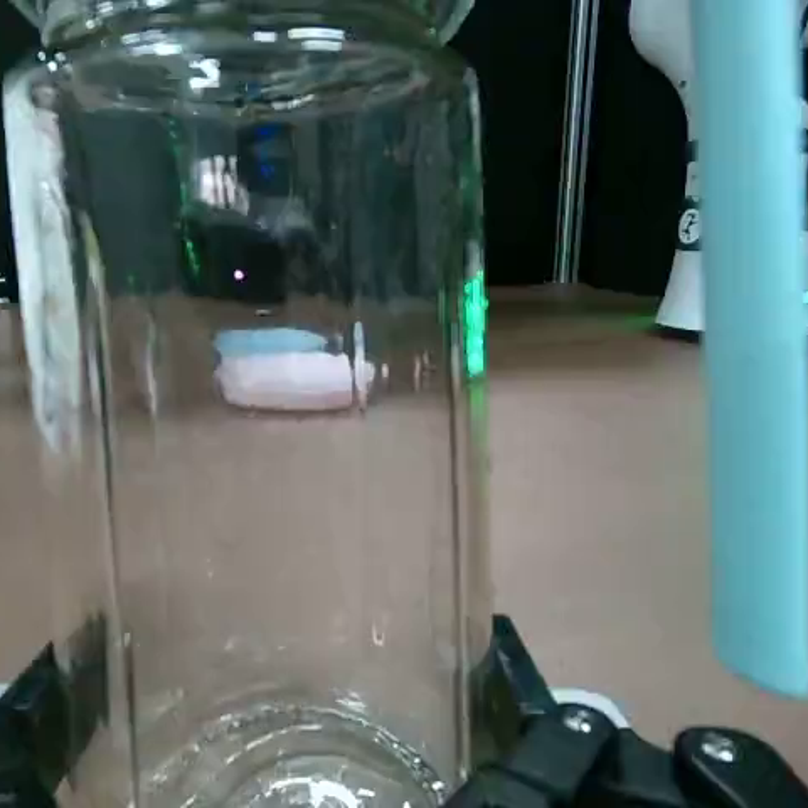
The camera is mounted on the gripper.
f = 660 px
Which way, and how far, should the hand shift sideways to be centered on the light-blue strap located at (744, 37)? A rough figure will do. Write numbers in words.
Seventy-two millimetres to the right
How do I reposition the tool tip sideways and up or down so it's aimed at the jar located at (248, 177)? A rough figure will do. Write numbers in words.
Four millimetres to the left, ninety-three millimetres up
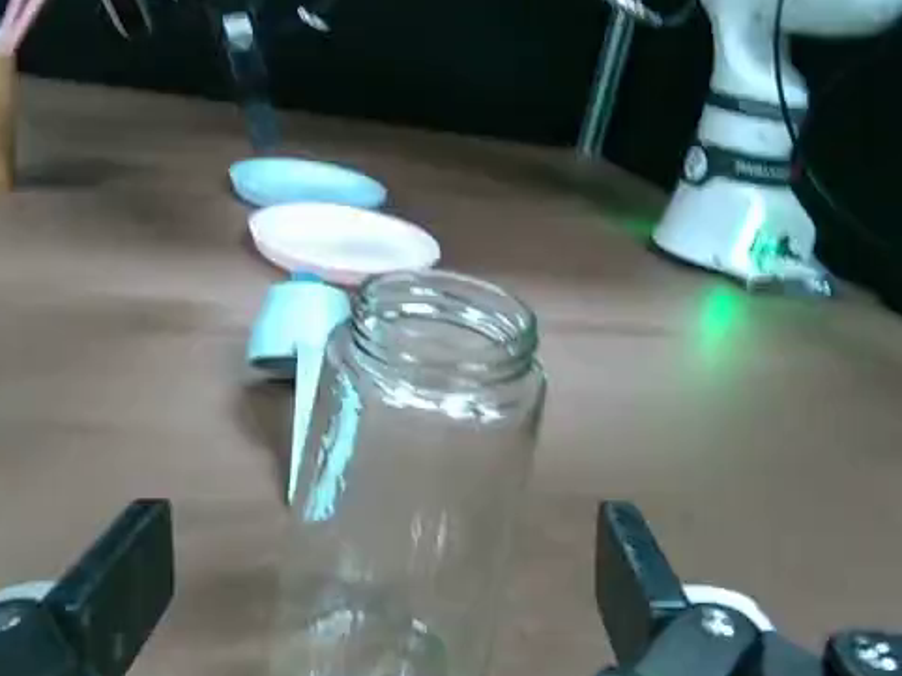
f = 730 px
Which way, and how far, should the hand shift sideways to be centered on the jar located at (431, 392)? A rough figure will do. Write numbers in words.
Eight millimetres to the right
